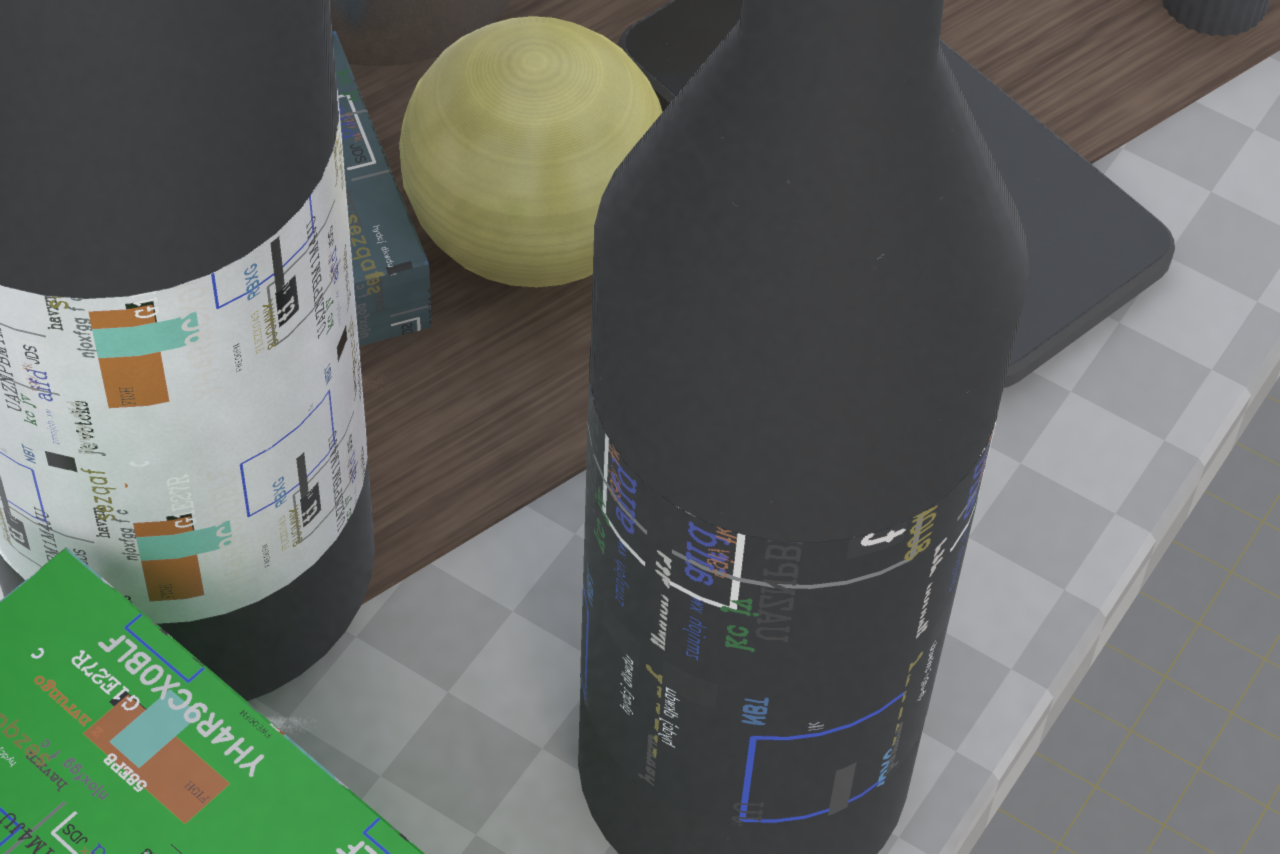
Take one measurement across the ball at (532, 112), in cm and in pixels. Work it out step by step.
Real size ~ 6.5 cm
Opposite edges: (466, 268), (571, 22)
Apparent size = sqrt((571 - 466)**2 + (268 - 22)**2) = 267 px
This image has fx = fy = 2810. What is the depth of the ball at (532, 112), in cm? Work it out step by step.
Depth = focal length * real size / apparent size = 2810 * 6.5 / 267 = 68.4 cm
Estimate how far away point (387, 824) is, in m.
0.542
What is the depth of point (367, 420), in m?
0.690
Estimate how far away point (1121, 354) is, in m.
0.711
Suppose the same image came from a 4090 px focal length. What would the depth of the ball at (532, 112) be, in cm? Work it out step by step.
Depth = focal length * real size / apparent size = 4090 * 6.5 / 267 = 99.6 cm
